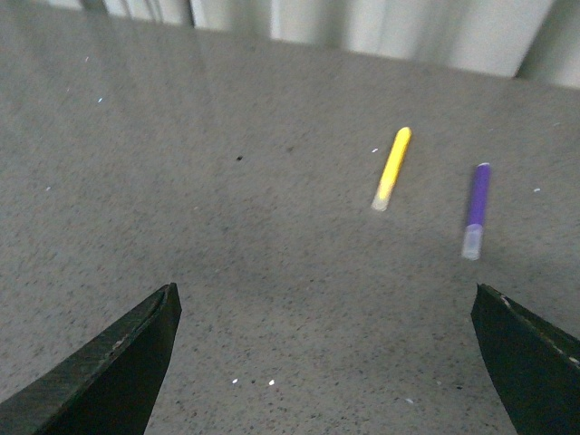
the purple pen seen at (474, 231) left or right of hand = Right
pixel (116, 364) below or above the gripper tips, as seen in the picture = Below
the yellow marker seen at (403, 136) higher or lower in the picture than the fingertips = Higher
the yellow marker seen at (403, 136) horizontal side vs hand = Right
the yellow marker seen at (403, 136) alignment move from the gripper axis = 13.2 centimetres to the right, then 6.1 centimetres down
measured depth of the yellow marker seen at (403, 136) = 44.5 centimetres
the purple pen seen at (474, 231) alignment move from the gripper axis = 18.0 centimetres to the right, then 12.2 centimetres down
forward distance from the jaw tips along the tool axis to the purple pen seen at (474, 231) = 23.6 centimetres
